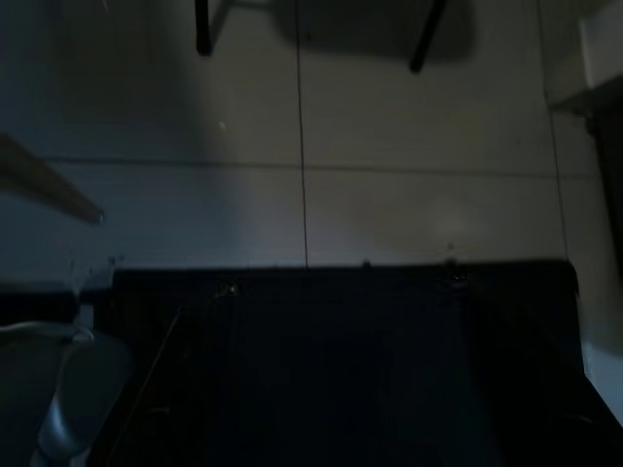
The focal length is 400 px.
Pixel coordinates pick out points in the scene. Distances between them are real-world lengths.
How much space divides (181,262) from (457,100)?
64.8 centimetres

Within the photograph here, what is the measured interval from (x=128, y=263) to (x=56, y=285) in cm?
10.4

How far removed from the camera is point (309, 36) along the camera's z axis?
78.4cm

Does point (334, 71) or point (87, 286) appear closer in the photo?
point (87, 286)

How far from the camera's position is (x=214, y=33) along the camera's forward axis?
729mm

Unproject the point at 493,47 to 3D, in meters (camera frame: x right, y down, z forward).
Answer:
(0.405, -0.407, 0.886)

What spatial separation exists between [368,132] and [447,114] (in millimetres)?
188

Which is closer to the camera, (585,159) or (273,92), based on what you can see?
(273,92)

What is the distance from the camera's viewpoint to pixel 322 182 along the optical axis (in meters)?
0.741

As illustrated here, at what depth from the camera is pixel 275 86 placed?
0.748 metres

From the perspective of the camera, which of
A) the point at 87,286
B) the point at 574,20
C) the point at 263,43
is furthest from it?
the point at 574,20

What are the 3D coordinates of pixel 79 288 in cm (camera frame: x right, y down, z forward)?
(-35.7, 9.1, 60.9)

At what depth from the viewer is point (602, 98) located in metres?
0.861

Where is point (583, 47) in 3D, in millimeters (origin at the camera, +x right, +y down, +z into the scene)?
(569, -382, 833)

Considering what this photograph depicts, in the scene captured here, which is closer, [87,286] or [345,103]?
[87,286]

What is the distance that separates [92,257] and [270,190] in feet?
1.001

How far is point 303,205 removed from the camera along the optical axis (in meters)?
0.723

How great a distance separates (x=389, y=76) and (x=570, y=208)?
49.6cm

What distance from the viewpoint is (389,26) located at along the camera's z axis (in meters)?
0.836

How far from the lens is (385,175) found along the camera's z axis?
0.782 m

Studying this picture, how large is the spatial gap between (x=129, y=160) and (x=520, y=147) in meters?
0.790

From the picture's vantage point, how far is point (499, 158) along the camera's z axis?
85.3cm

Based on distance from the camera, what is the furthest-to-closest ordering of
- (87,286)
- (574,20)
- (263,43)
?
(574,20) → (263,43) → (87,286)
